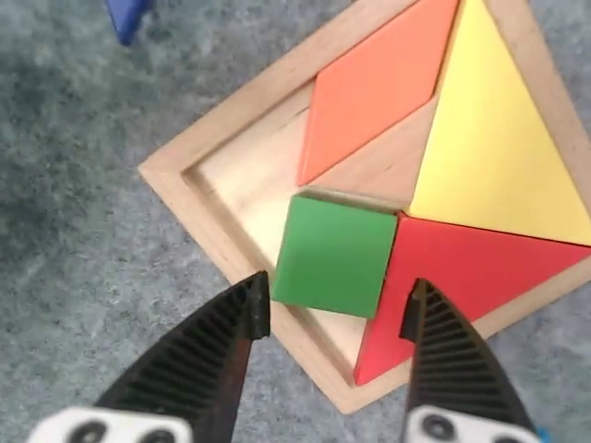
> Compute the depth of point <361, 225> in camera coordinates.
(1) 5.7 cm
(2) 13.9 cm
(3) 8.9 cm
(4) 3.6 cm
2
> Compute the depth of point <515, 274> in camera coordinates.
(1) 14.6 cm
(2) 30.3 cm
1
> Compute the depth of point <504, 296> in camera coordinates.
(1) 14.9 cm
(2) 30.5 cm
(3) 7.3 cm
1
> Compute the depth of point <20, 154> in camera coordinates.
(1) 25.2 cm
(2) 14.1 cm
2
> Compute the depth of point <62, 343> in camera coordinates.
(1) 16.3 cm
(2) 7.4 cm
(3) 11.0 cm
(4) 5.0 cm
1
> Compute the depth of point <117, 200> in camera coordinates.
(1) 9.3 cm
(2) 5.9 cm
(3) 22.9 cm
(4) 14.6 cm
4
